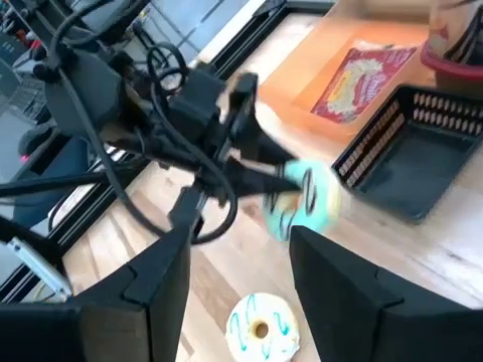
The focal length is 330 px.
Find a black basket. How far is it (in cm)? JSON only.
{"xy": [404, 159], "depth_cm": 40.4}
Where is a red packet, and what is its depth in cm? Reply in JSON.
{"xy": [372, 63], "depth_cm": 49.5}
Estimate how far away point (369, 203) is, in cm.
39.8
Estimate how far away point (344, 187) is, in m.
0.404
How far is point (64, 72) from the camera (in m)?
0.256
